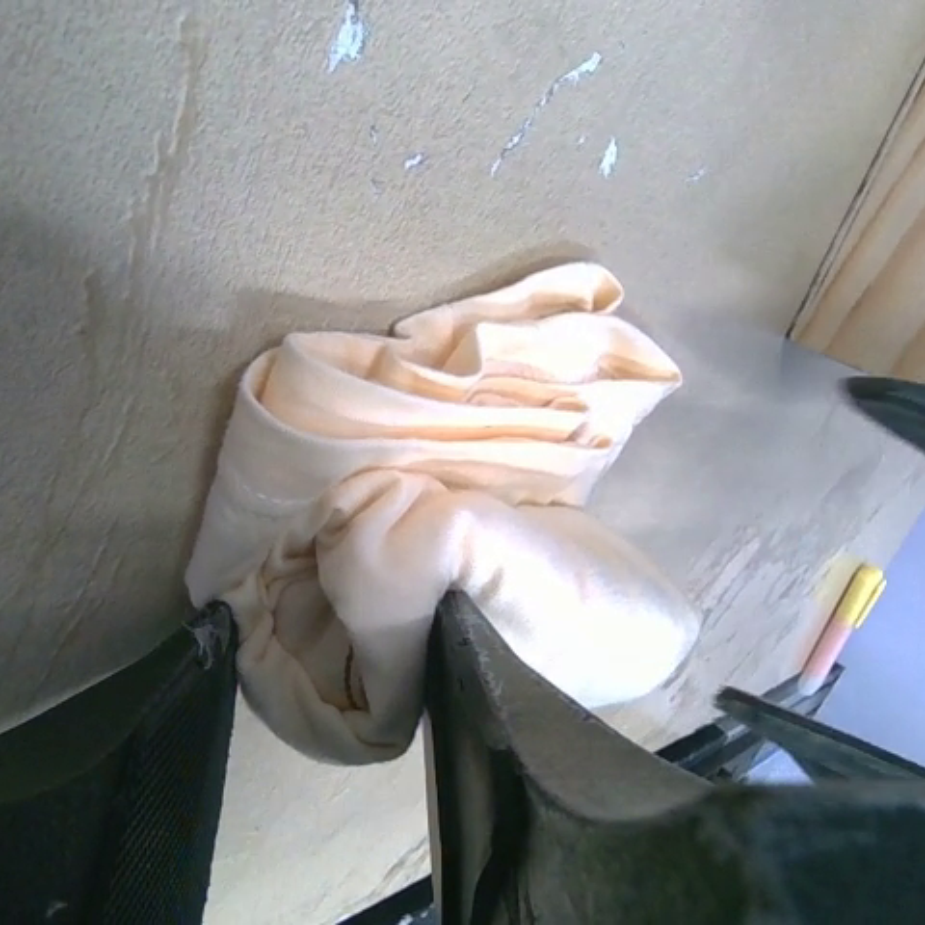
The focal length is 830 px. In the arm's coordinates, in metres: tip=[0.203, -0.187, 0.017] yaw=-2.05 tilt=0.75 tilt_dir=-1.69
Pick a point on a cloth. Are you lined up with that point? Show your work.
Cloth: pixel (421, 448)
Where the gripper would land if lowered straight down: (294, 566)
Offset right in the image ≈ 0.014 m
Offset up in the image ≈ 0.029 m
Image right, in the arm's axes = (cos(yaw), sin(yaw)) = (cos(-2.05), sin(-2.05)) = (-0.461, -0.887)
Image up, in the arm's axes = (-sin(yaw), cos(yaw)) = (0.887, -0.461)
Move = offset right × image right + offset up × image up = 0.014 × (-0.461, -0.887) + 0.029 × (0.887, -0.461) = (0.019, -0.026) m
New position = tip + move = (0.203, -0.187) + (0.019, -0.026) = (0.222, -0.213) m
Length of the move = √(0.019² + (-0.026)²) = 0.032 m
Lined up (within 0.02 m)? 0.032 ≥ 0.02, so no
